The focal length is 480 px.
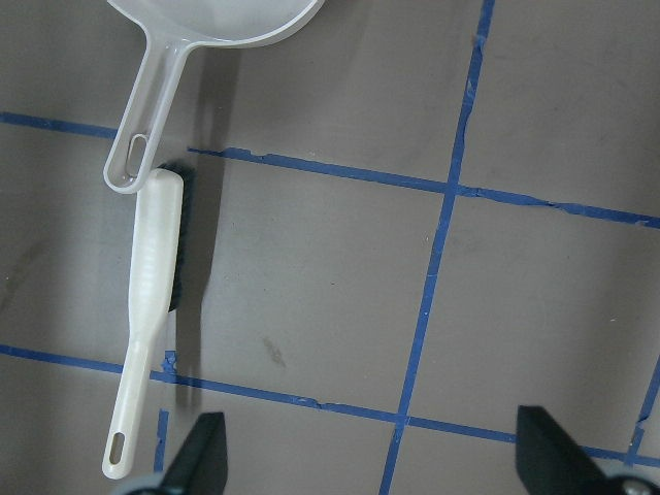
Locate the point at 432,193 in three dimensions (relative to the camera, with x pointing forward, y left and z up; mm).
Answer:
(448, -94, 51)

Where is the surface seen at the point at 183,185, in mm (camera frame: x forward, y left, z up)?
(414, 128, 54)

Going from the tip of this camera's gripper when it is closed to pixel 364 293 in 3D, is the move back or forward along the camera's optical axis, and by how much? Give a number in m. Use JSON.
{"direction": "forward", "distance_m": 0.310}

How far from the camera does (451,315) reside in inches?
18.48

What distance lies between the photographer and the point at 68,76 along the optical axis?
1.464ft

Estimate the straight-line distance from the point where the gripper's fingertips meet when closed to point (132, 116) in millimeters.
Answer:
314

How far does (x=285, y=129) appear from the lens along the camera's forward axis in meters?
0.45

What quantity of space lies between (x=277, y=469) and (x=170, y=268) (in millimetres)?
251

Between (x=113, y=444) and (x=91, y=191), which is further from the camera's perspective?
(x=91, y=191)

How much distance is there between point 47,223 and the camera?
1.553 ft

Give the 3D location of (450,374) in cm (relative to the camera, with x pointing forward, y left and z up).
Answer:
(48.1, -11.8, -12.8)

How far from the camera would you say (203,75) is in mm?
440

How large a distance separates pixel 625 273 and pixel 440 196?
0.19m

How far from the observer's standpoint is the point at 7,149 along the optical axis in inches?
18.18

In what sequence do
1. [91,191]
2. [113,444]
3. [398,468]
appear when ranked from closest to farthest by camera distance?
[113,444] → [91,191] → [398,468]

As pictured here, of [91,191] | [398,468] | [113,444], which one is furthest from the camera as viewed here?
[398,468]

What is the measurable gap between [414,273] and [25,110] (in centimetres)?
40.3

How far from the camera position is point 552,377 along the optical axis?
47.6 cm

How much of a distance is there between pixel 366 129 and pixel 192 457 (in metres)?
0.37

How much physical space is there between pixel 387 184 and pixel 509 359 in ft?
0.70

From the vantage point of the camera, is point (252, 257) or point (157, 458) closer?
point (252, 257)

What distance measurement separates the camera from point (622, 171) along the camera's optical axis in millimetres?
435

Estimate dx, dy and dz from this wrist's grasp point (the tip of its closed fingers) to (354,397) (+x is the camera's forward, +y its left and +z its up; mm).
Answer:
(331, -11, -96)

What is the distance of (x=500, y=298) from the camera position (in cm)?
46.4

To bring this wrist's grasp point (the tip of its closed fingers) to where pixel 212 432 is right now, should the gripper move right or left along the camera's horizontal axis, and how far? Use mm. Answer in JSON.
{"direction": "left", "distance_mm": 44}

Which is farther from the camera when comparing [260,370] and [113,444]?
[260,370]

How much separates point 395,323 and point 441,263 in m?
0.07
